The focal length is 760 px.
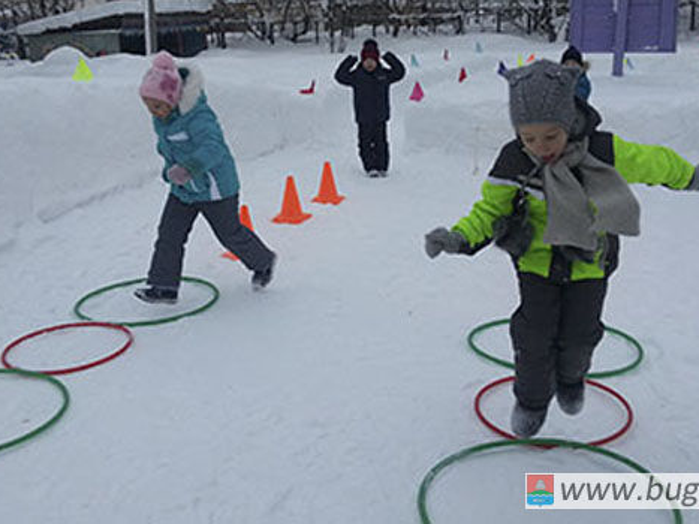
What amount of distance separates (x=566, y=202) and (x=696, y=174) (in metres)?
0.67

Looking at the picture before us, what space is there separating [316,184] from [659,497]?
6.63m

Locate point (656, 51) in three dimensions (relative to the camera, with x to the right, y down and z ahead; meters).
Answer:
(5.44, -3.73, 13.56)

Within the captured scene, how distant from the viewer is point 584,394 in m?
3.63

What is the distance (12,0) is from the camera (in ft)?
100

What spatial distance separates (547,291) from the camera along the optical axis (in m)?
3.16

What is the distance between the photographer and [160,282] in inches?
208

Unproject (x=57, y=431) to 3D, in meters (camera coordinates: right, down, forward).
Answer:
(-1.45, 0.84, 3.72)

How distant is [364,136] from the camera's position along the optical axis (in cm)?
959

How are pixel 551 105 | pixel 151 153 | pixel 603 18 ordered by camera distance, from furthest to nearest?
pixel 603 18 > pixel 151 153 > pixel 551 105

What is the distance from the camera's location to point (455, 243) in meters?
3.06

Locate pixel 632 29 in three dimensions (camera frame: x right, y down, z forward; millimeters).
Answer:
(5070, -4176, 13693)

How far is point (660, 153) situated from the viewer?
3083 millimetres

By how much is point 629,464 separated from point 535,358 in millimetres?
587

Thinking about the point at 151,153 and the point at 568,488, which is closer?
the point at 568,488

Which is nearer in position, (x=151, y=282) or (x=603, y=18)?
(x=151, y=282)

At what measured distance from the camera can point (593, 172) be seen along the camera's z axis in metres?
2.95

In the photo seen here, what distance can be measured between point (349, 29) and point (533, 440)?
27.4 metres

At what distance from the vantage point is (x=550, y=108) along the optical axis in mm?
2810

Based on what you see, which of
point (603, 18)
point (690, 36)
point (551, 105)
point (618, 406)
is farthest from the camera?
point (690, 36)

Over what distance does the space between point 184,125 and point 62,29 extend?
80.5 feet

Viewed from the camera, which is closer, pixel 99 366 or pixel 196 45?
pixel 99 366

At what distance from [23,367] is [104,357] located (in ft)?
1.52
